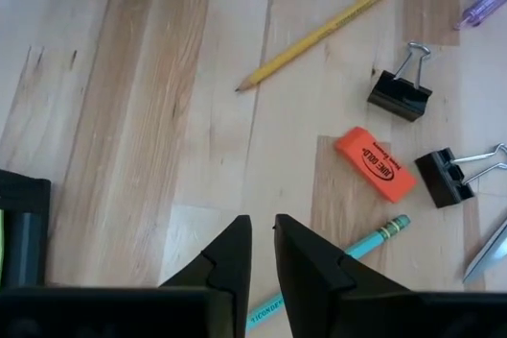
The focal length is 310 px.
Scanning upward from the bottom edge of the image, which of the teal pen at pixel 397,225 or the pink pen at pixel 479,13 do you hit last?
=> The pink pen
In the camera's view, which way would the teal pen at pixel 397,225 need to slide to line up with the pink pen at pixel 479,13: left or right?
=> Right
In a coordinate system for this image where y increases upward, would the yellow pencil at pixel 258,75 get a lower y value than the orange eraser at pixel 383,172?
=> No
To get the teal pen at pixel 397,225 more centred, should the arm rotate the camera a bit right?
=> Yes
In pixel coordinates, is x of the yellow pencil at pixel 258,75 minus x of the orange eraser at pixel 383,172 negative or positive?
=> Negative
Cutting a strip off one side of this photo to lose the pink pen at pixel 479,13 but keep the orange eraser at pixel 383,172, which side should I cut, left or right?
=> Right
